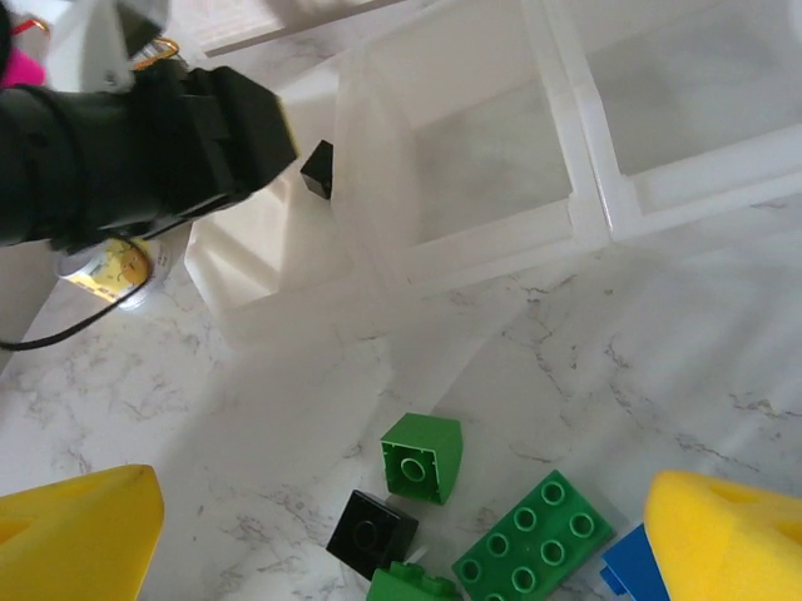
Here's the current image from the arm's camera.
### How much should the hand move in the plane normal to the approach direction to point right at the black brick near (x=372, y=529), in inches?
0.6 to the left, 4.9 down

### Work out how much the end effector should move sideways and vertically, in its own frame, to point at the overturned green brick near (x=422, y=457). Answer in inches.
0.3 to the right, 3.8 down

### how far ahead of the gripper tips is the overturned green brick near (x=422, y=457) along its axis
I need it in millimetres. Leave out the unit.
117

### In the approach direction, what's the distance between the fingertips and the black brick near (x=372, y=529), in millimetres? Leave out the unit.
100

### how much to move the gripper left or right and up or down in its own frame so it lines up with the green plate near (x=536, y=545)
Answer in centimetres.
5.5 to the right, 10.3 down

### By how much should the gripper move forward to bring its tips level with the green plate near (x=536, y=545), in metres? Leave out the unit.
0.073

